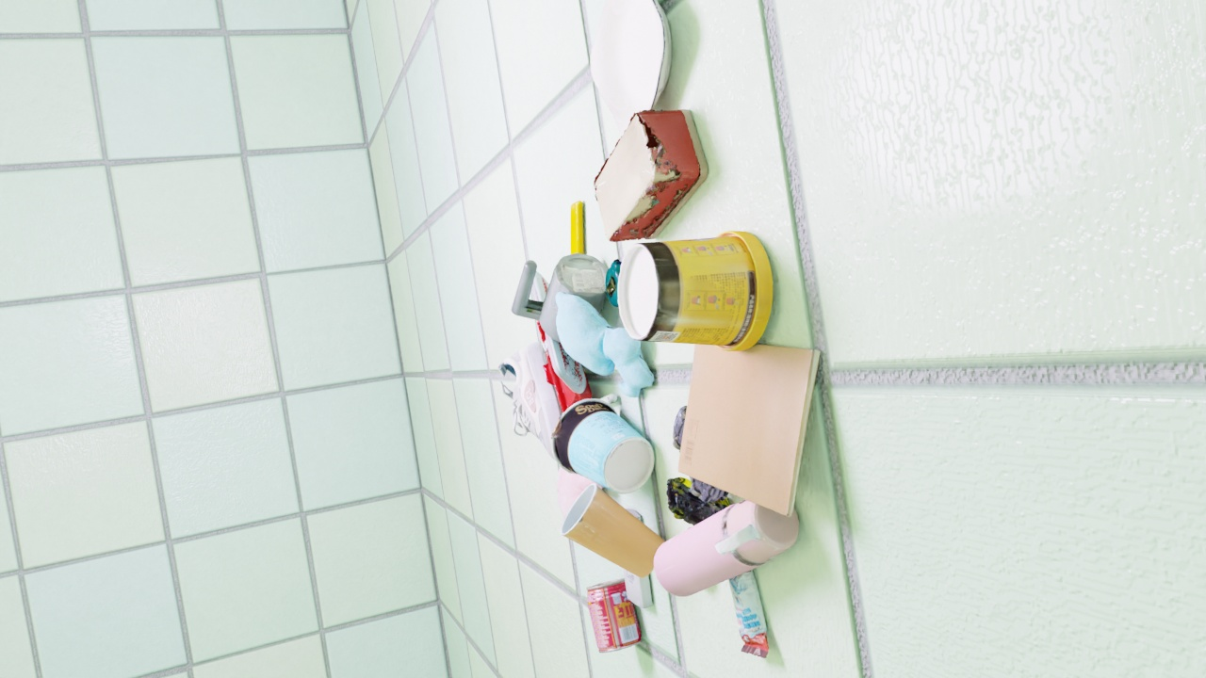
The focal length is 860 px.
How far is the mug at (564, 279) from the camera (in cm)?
119.3
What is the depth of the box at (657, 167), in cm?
95.7
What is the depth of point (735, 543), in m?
0.85
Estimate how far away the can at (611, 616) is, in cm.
126.6
